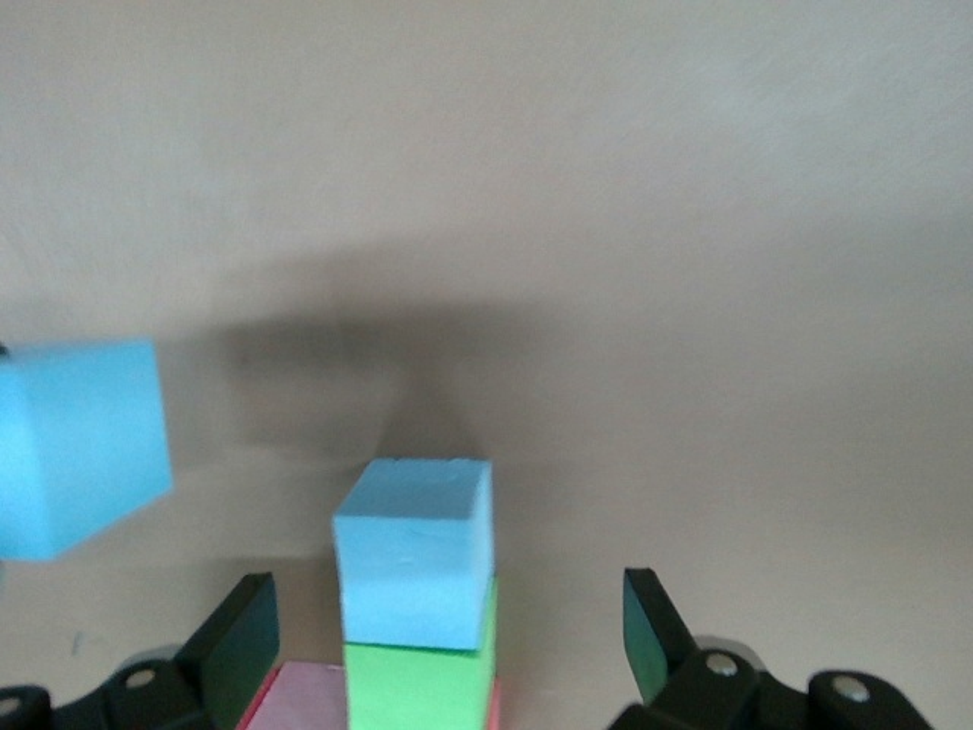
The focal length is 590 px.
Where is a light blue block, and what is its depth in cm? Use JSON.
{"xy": [414, 525], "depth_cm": 22.7}
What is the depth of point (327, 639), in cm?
32.1
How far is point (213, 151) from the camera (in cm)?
26.2
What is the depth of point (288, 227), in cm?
26.6
